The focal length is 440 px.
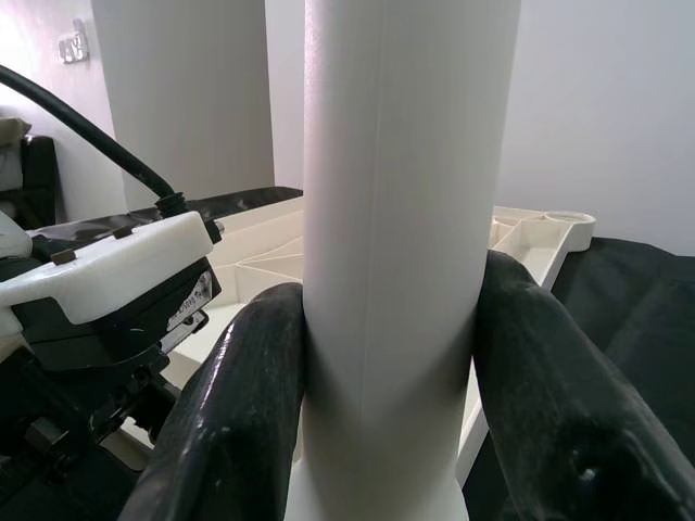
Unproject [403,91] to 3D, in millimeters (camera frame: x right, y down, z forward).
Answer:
(9, -24, 66)

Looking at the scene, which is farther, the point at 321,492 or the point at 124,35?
the point at 124,35

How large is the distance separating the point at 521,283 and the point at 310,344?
0.129 ft

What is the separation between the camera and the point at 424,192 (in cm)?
6.8

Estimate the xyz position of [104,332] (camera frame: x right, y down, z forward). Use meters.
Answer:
(-0.063, 0.021, 0.114)

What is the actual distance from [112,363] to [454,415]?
0.09 m

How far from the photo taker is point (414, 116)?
0.07m

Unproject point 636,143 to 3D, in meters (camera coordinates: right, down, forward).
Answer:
(0.337, -0.128, 0.504)

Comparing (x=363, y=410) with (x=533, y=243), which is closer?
(x=363, y=410)

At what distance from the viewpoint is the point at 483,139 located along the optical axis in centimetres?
6.9

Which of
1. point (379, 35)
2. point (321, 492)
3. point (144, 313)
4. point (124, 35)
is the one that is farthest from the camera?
point (124, 35)

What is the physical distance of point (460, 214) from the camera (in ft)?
0.23

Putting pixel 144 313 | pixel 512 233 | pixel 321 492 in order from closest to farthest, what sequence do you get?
pixel 321 492 < pixel 144 313 < pixel 512 233

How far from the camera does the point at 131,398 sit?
0.16 metres

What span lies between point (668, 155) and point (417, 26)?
0.55 metres

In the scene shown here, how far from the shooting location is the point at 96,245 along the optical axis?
0.13 m

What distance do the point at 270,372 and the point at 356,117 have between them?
4.1 centimetres

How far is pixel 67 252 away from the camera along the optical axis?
12.2 centimetres

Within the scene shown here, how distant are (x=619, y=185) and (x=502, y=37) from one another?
55.0 centimetres

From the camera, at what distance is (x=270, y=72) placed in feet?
2.57

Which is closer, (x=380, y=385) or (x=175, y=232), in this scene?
(x=380, y=385)

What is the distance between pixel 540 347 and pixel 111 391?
5.72 inches

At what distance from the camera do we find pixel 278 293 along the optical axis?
82 millimetres
